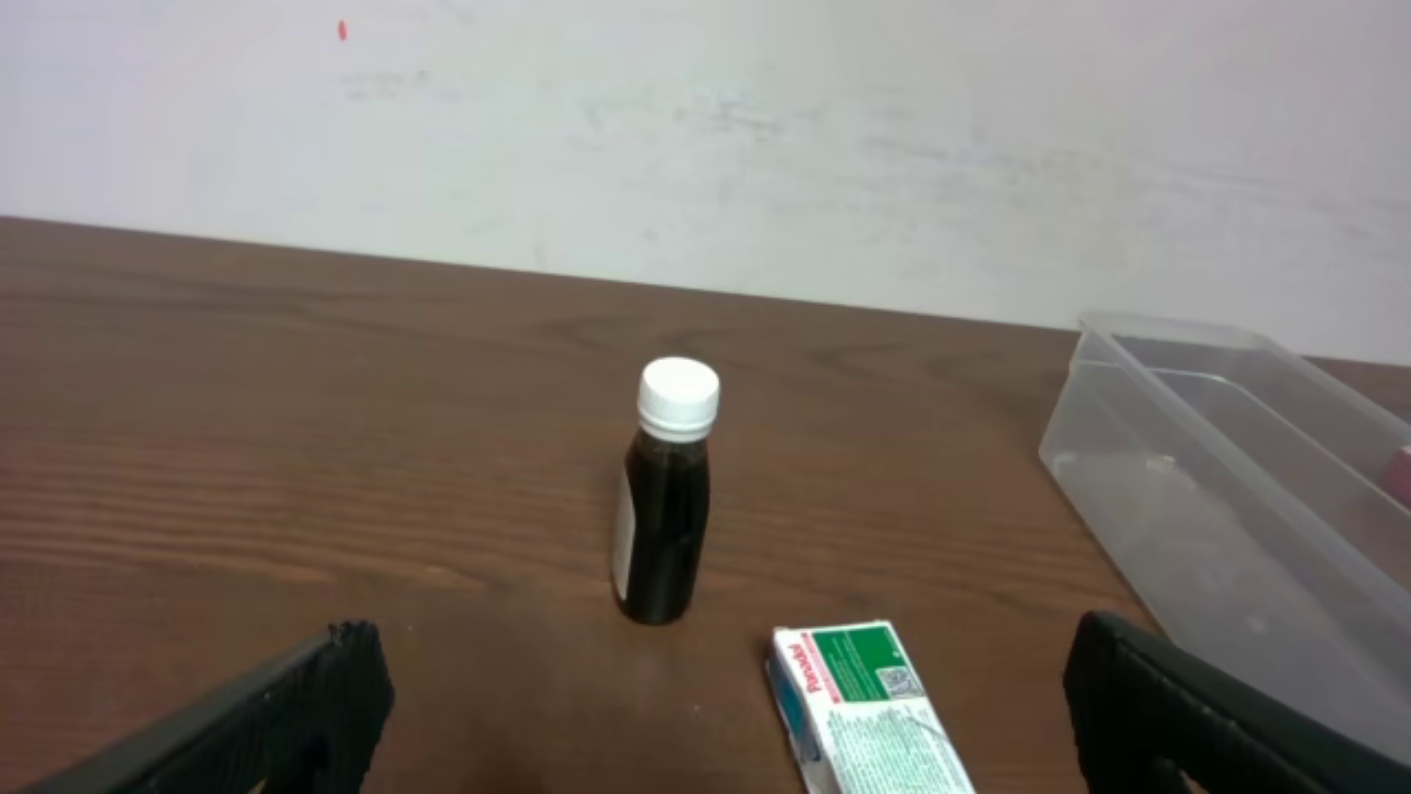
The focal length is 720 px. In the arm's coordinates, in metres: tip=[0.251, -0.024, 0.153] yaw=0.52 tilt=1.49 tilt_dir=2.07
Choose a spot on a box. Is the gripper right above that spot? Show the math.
Box: pixel (865, 728)
Spot straight below the gripper: below the image
Offset right in the image: about 0.079 m
Offset up in the image: about 0.087 m
Image right, in the arm's axes = (cos(yaw), sin(yaw)) = (cos(0.52), sin(0.52)) = (0.868, 0.497)
Image up, in the arm's axes = (-sin(yaw), cos(yaw)) = (-0.497, 0.868)
Move = offset right * image right + offset up * image up = 0.079 * (0.868, 0.497) + 0.087 * (-0.497, 0.868) = (0.025, 0.115) m
New position = tip + move = (0.251, -0.024) + (0.025, 0.115) = (0.276, 0.091) m
Length of the move = sqrt(0.025^2 + 0.115^2) = 0.118 m
Lined up (within 0.02 m)? 0.118 >= 0.02, so no
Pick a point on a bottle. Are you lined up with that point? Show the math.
Bottle: pixel (664, 497)
Spot straight below the gripper: below the image
Offset right in the image: about 0.000 m
Offset up in the image: about 0.153 m
Image right, in the arm's axes = (cos(yaw), sin(yaw)) = (cos(0.52), sin(0.52)) = (0.868, 0.497)
Image up, in the arm's axes = (-sin(yaw), cos(yaw)) = (-0.497, 0.868)
Move = offset right * image right + offset up * image up = 0.000 * (0.868, 0.497) + 0.153 * (-0.497, 0.868) = (-0.076, 0.133) m
New position = tip + move = (0.251, -0.024) + (-0.076, 0.133) = (0.175, 0.109) m
Length of the move = sqrt((-0.076)^2 + 0.133^2) = 0.153 m
Lined up (within 0.02 m)? 0.153 >= 0.02, so no
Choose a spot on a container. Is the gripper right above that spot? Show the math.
Container: pixel (1218, 453)
Spot straight below the gripper: below the image
Offset right in the image: about 0.241 m
Offset up in the image: about 0.194 m
Image right, in the arm's axes = (cos(yaw), sin(yaw)) = (cos(0.52), sin(0.52)) = (0.868, 0.497)
Image up, in the arm's axes = (-sin(yaw), cos(yaw)) = (-0.497, 0.868)
Move = offset right * image right + offset up * image up = 0.241 * (0.868, 0.497) + 0.194 * (-0.497, 0.868) = (0.113, 0.288) m
New position = tip + move = (0.251, -0.024) + (0.113, 0.288) = (0.364, 0.264) m
Length of the move = sqrt(0.113^2 + 0.288^2) = 0.309 m
Lined up (within 0.02 m)? 0.309 >= 0.02, so no
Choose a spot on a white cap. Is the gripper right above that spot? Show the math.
White cap: pixel (677, 398)
Spot straight below the gripper: below the image
Offset right in the image: about 0.000 m
Offset up in the image: about 0.158 m
Image right, in the arm's axes = (cos(yaw), sin(yaw)) = (cos(0.52), sin(0.52)) = (0.868, 0.497)
Image up, in the arm's axes = (-sin(yaw), cos(yaw)) = (-0.497, 0.868)
Move = offset right * image right + offset up * image up = 0.000 * (0.868, 0.497) + 0.158 * (-0.497, 0.868) = (-0.079, 0.137) m
New position = tip + move = (0.251, -0.024) + (-0.079, 0.137) = (0.172, 0.113) m
Length of the move = sqrt((-0.079)^2 + 0.137^2) = 0.158 m
Lined up (within 0.02 m)? 0.158 >= 0.02, so no
